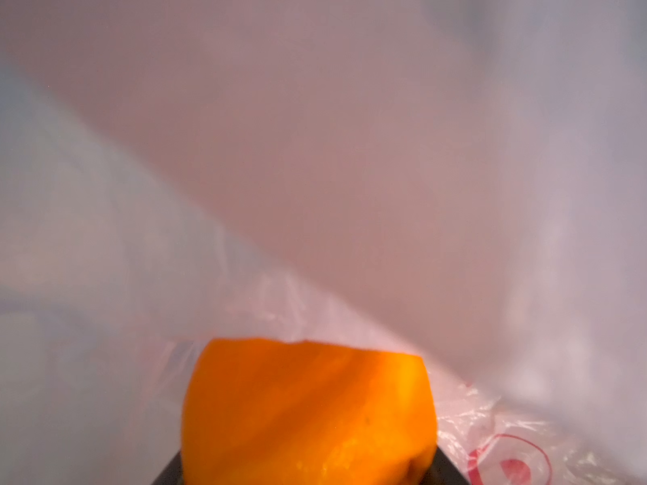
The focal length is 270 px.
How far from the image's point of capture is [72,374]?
0.171 meters

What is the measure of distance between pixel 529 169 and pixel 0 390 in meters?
0.429

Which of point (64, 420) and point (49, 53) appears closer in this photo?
point (64, 420)

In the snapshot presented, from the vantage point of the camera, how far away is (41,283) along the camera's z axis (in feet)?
0.682

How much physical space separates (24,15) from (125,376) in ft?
1.076

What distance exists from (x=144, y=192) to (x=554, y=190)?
32.3cm

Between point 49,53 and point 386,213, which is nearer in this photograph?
point 386,213

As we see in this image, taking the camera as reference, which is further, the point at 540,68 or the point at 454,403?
the point at 540,68

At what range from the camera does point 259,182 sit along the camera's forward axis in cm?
22.7

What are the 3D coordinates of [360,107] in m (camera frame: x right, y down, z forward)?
(0.030, -0.106, 0.245)

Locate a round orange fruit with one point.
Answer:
[307, 411]

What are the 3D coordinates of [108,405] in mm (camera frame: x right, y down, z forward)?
(-154, 108, 176)

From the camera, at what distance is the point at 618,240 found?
201 millimetres

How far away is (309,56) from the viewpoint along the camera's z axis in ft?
0.873

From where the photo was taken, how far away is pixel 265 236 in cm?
21.2

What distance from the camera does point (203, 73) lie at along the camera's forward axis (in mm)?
269

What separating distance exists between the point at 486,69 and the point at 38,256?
40.6cm

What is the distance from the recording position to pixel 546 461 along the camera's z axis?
0.157m
